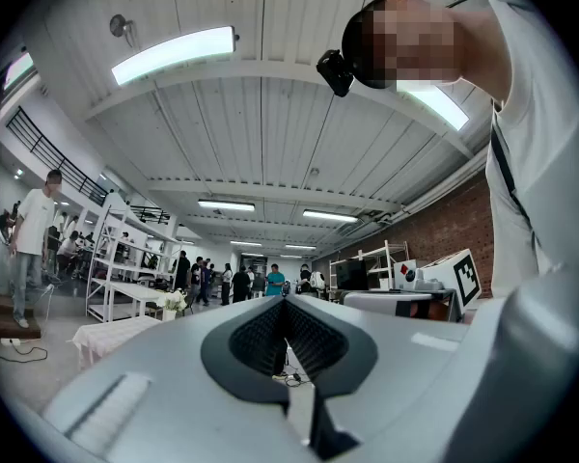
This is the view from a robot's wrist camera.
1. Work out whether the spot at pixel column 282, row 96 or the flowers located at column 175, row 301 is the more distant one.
The spot at pixel column 282, row 96
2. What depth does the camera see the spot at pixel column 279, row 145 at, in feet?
6.0 feet
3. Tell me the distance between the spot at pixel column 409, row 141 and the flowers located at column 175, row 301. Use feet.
9.9 feet
